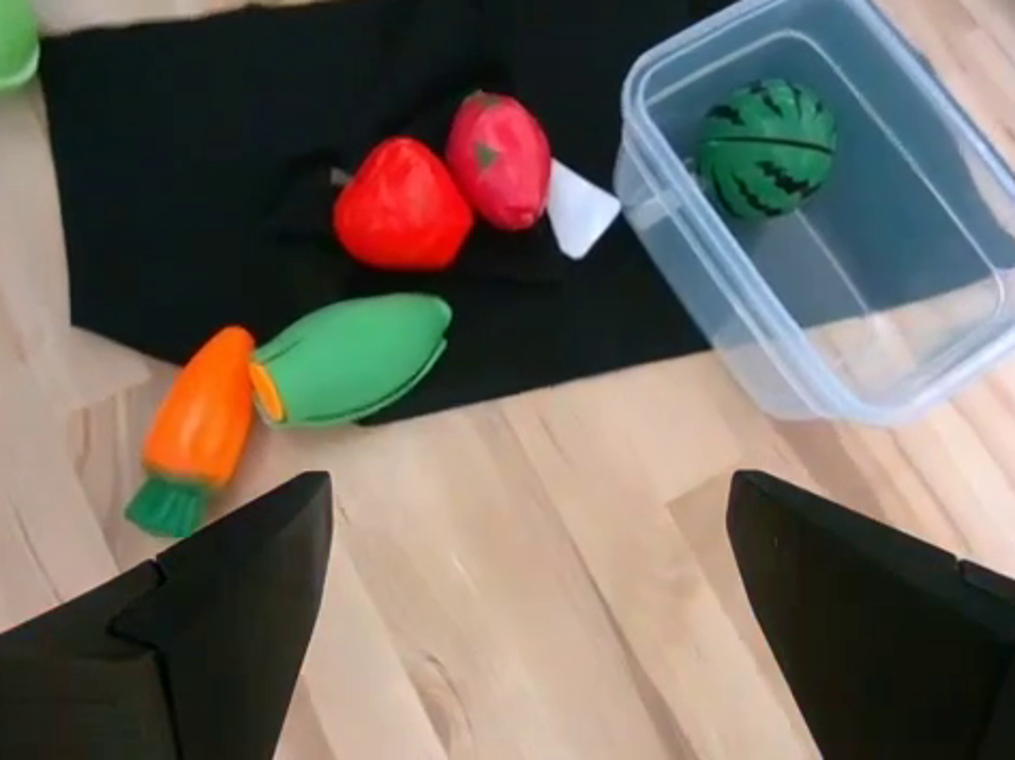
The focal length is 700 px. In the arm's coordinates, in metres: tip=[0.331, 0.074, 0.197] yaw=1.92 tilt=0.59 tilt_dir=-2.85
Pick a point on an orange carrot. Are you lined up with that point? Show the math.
Orange carrot: pixel (198, 435)
Spot straight below the gripper: (480, 526)
Offset right in the image: about -0.116 m
Offset up in the image: about 0.034 m
Image right, in the arm's axes = (cos(yaw), sin(yaw)) = (cos(1.92), sin(1.92)) = (-0.342, 0.940)
Image up, in the arm's axes = (-sin(yaw), cos(yaw)) = (-0.940, -0.342)
Move = offset right * image right + offset up * image up = -0.116 * (-0.342, 0.940) + 0.034 * (-0.940, -0.342) = (0.008, -0.121) m
Goal = tip + move = (0.331, 0.074) + (0.008, -0.121) = (0.339, -0.047) m
Distance to move = sqrt(0.008^2 + (-0.121)^2) = 0.121 m
Lined up (within 0.02 m)? 0.121 >= 0.02, so no
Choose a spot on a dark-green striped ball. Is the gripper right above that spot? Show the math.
Dark-green striped ball: pixel (769, 135)
Spot straight below the gripper: (480, 526)
Offset right in the image: about 0.121 m
Offset up in the image: about 0.162 m
Image right, in the arm's axes = (cos(yaw), sin(yaw)) = (cos(1.92), sin(1.92)) = (-0.342, 0.940)
Image up, in the arm's axes = (-sin(yaw), cos(yaw)) = (-0.940, -0.342)
Move = offset right * image right + offset up * image up = 0.121 * (-0.342, 0.940) + 0.162 * (-0.940, -0.342) = (-0.194, 0.058) m
Goal = tip + move = (0.331, 0.074) + (-0.194, 0.058) = (0.137, 0.132) m
Distance to move = sqrt((-0.194)^2 + 0.058^2) = 0.202 m
Lined up (within 0.02 m)? 0.202 >= 0.02, so no
